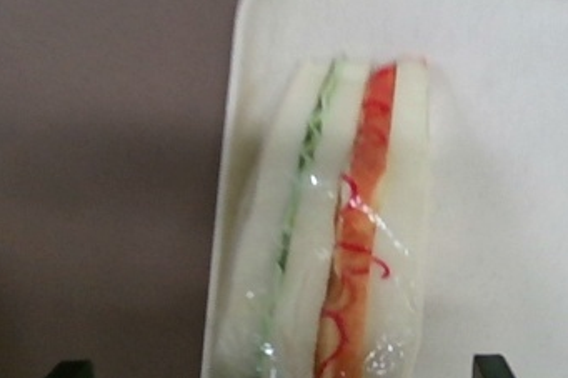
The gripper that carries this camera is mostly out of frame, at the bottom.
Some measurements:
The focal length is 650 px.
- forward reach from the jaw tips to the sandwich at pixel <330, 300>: 0.7 inches.
